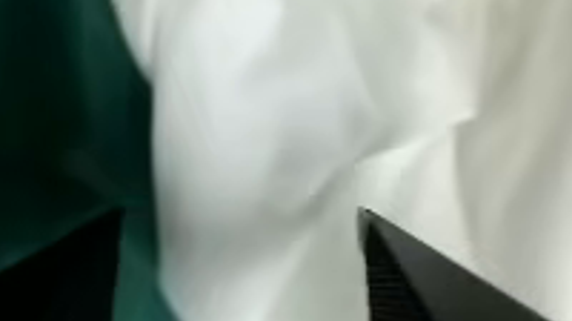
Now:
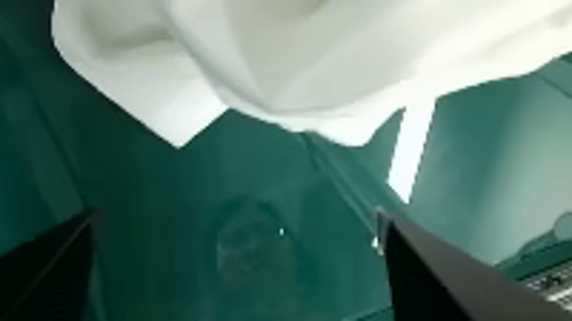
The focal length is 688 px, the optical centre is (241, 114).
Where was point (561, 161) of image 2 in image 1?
out of view
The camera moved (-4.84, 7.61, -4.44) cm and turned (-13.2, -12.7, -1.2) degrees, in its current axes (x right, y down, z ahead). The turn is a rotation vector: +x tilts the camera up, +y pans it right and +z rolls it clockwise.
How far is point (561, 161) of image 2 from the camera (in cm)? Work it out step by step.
Match in image 1: out of view, so can't triangulate
Depth by eye ≈ 38.8 cm
